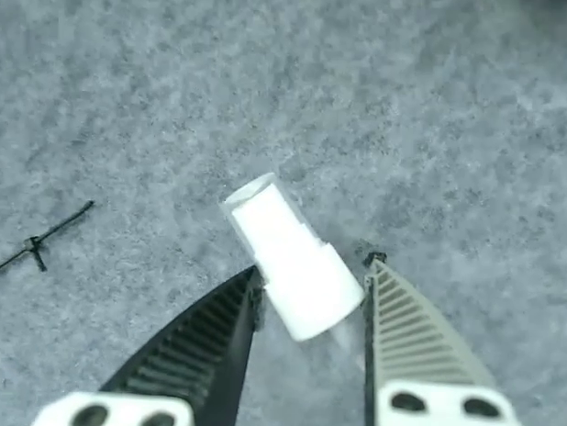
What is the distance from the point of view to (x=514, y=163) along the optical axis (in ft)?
0.421

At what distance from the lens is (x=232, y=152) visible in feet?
0.469

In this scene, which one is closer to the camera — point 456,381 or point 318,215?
point 456,381

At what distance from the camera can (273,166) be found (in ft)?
0.465

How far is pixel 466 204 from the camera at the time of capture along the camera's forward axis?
13.4 cm

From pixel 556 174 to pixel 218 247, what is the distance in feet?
0.372

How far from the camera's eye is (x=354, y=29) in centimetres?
12.6

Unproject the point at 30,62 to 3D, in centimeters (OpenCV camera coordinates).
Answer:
(-9.0, -5.3, 14.8)

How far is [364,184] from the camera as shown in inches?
5.43

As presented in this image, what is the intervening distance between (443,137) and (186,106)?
85 millimetres

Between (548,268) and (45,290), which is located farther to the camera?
(45,290)

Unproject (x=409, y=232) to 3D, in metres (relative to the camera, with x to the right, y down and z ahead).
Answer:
(0.043, 0.007, 0.140)

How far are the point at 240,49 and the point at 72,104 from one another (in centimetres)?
6.5

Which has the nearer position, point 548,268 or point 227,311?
point 227,311

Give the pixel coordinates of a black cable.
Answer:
(41, 238)

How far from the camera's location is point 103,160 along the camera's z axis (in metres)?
0.153

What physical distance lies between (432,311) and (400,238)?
0.042 m

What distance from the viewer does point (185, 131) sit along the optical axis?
14.4cm
